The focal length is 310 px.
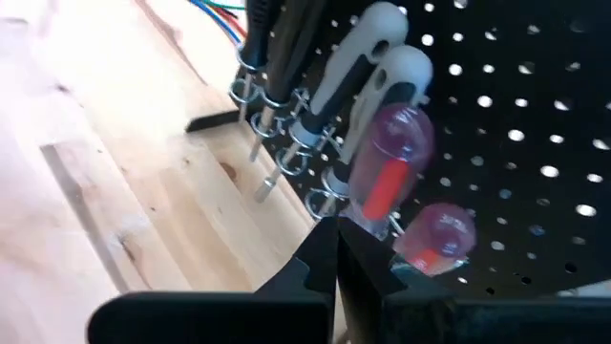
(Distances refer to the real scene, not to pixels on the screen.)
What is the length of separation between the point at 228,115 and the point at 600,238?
322mm

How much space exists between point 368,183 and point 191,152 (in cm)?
23.4

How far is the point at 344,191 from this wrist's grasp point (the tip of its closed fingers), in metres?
0.100

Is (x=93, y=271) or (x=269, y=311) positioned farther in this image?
(x=93, y=271)

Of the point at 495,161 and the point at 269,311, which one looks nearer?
the point at 269,311

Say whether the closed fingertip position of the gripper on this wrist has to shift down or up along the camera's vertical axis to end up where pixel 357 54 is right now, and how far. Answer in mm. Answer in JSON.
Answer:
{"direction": "up", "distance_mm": 80}

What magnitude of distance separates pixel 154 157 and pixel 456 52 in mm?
269

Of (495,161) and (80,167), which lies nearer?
(495,161)

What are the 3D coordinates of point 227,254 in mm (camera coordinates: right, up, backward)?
(-72, -74, -279)

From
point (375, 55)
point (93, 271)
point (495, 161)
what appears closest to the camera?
point (375, 55)

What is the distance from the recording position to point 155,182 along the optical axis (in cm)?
28.4

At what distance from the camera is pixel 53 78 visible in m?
0.292

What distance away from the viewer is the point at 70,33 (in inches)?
12.84

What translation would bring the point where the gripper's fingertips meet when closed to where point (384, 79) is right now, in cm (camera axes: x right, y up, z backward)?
(2.8, 6.5, -4.3)

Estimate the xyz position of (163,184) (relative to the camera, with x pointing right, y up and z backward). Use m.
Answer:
(-0.133, -0.011, -0.286)

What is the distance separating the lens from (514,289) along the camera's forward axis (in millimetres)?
197

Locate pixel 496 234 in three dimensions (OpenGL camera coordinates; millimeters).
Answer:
(120, -39, -193)

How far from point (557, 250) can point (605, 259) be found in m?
0.020

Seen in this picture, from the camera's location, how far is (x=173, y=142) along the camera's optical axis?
0.314 meters

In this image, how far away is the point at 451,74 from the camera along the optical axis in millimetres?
182

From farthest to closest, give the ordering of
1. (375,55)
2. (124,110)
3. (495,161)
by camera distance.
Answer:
(124,110) → (495,161) → (375,55)

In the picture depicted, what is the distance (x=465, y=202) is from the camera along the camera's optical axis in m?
0.201

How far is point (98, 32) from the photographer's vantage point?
34.4 centimetres

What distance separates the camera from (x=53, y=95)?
28.4cm

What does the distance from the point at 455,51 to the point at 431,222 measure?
0.367 ft

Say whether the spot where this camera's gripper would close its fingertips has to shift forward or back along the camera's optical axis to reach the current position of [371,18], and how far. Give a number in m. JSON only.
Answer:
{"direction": "forward", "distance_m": 0.041}
